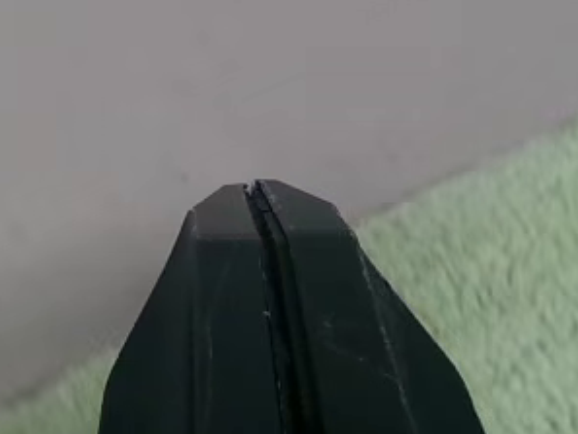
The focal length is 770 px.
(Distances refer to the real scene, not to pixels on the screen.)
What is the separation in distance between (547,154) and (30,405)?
4.54 inches

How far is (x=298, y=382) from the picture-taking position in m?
0.067

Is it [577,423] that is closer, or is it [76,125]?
[577,423]

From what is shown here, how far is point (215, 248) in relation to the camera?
7.8 centimetres

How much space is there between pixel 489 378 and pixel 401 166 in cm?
5.4

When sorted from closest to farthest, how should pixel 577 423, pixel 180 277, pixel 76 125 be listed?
pixel 180 277 < pixel 577 423 < pixel 76 125

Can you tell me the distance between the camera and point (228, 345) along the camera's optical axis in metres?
0.068

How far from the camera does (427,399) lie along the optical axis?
67mm

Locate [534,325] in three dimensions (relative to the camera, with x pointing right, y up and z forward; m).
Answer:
(0.043, -0.019, 0.146)

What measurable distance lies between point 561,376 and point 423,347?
0.080m

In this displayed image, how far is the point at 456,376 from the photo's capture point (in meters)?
0.070

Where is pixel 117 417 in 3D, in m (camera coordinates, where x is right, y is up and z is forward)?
(-0.014, -0.017, 0.064)

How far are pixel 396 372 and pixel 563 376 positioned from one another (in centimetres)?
8.4

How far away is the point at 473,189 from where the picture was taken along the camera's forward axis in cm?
16.3

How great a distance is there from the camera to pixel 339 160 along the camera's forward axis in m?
0.180

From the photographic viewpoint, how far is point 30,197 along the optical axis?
0.177m

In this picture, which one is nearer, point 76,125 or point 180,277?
point 180,277

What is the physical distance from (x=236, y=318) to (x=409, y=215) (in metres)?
0.093

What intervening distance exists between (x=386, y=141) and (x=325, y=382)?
0.123 m

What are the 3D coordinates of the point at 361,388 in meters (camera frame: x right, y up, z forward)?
(0.006, -0.014, 0.066)

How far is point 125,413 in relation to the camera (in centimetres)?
6.4

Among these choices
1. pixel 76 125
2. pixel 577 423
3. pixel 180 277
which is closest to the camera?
pixel 180 277
